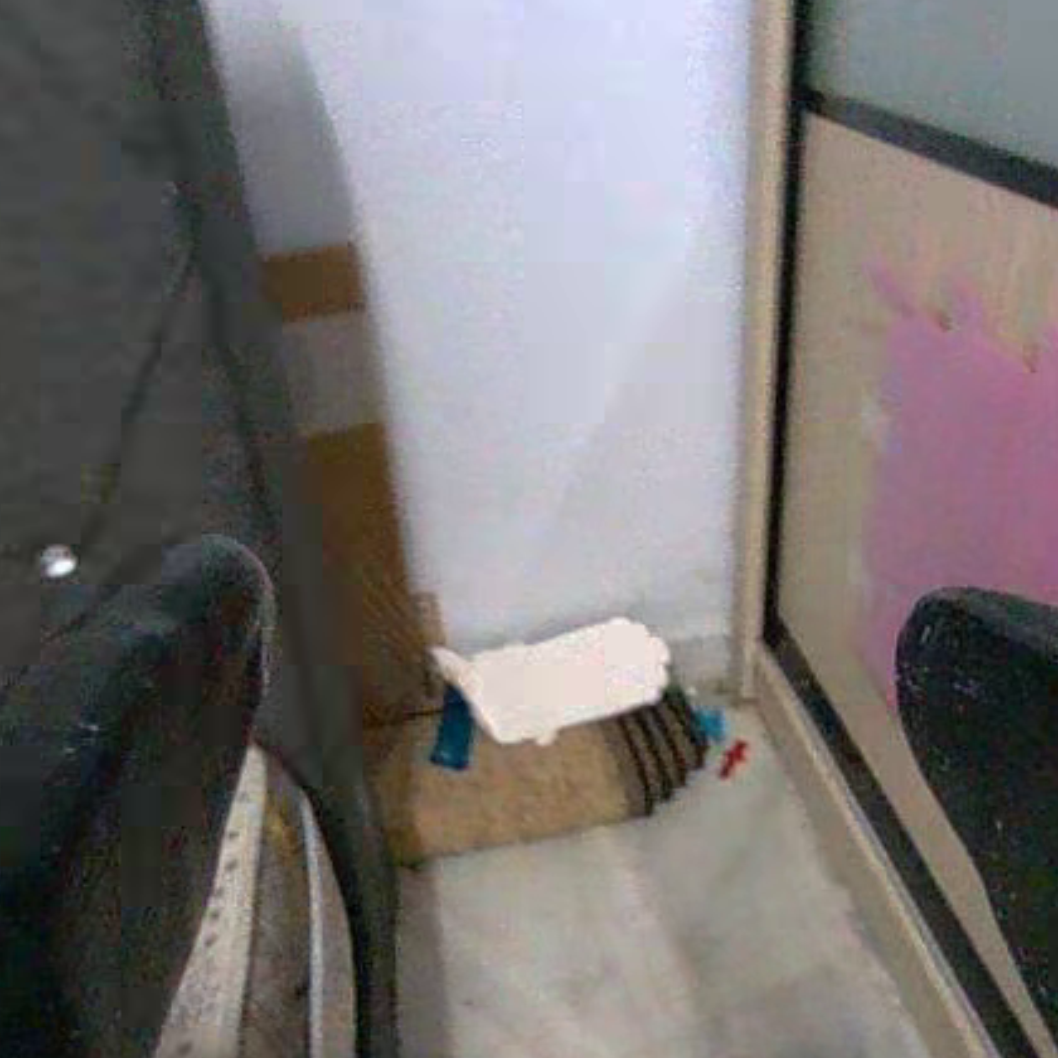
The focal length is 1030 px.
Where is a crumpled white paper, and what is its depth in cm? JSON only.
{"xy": [555, 681], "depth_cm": 112.9}
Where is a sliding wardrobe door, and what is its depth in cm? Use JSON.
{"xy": [1054, 444], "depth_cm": 61.0}
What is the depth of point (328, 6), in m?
0.854
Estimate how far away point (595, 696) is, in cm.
111.2
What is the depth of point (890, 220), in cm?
78.2
